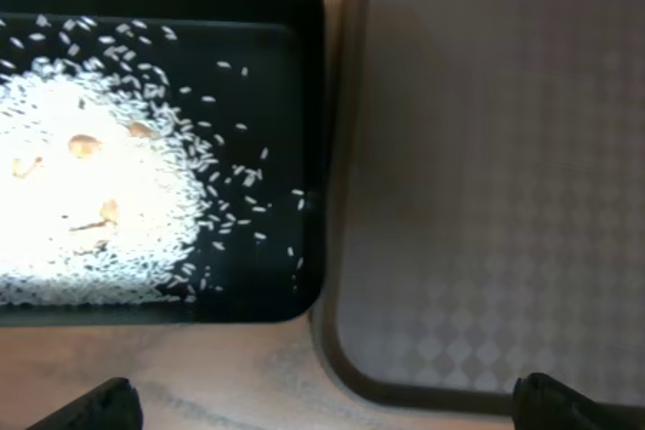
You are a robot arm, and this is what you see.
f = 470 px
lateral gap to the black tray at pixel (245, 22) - 0.048 m left
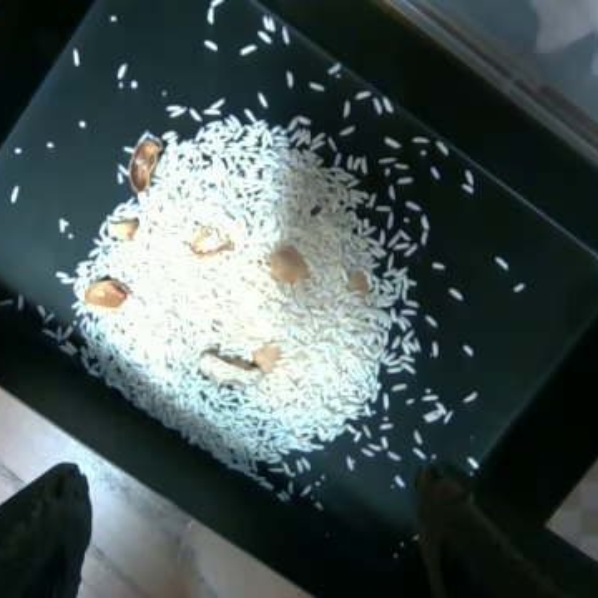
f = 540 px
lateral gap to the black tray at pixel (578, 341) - 0.144 m right
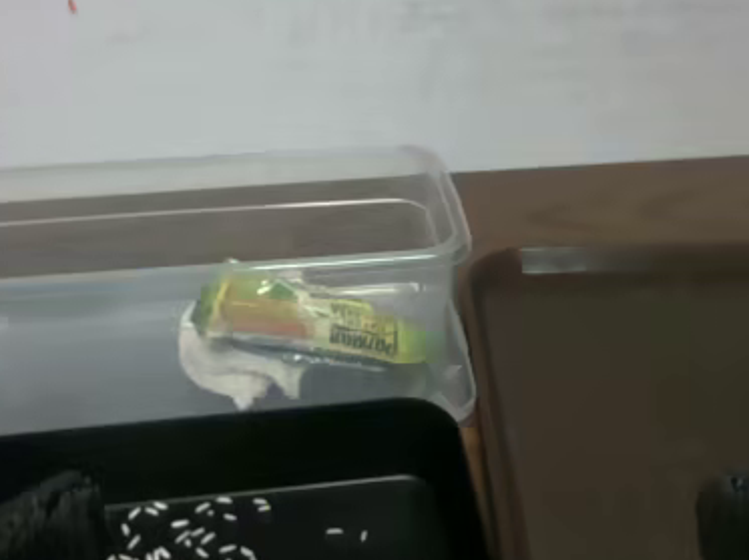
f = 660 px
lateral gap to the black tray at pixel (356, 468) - 0.020 m left
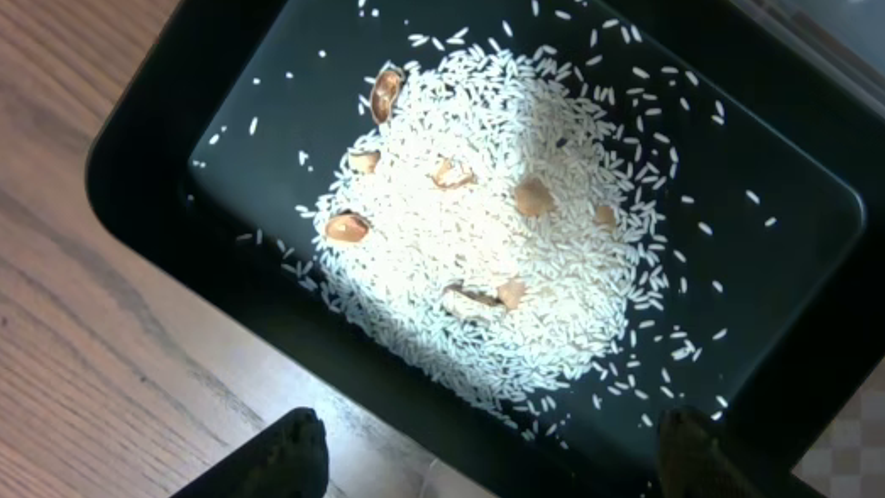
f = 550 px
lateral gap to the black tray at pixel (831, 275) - 0.145 m right
